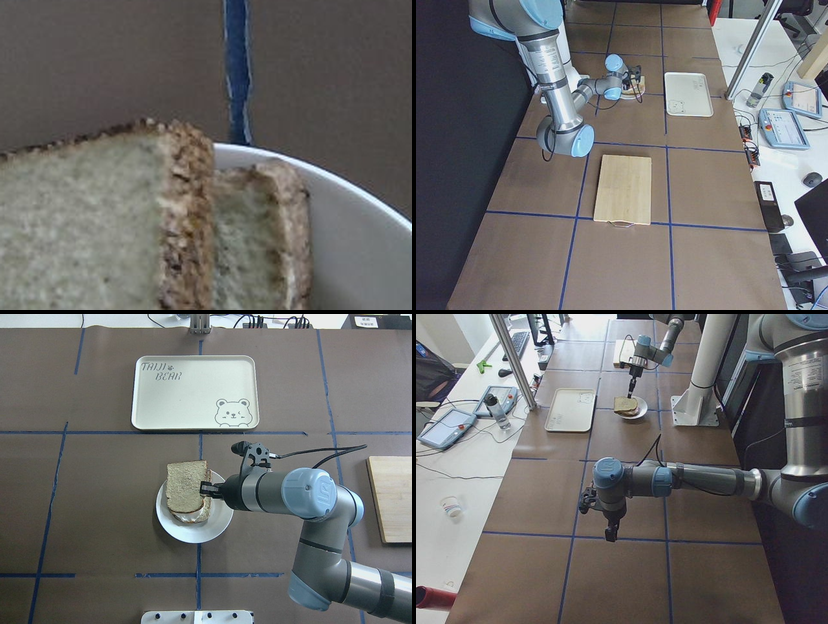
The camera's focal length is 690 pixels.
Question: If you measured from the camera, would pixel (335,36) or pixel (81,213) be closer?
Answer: pixel (81,213)

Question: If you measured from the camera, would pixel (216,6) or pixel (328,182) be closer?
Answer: pixel (328,182)

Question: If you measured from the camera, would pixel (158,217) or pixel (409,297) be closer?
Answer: pixel (158,217)

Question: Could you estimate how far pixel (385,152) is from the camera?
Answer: 223 mm

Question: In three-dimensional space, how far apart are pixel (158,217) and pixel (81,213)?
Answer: 18 mm

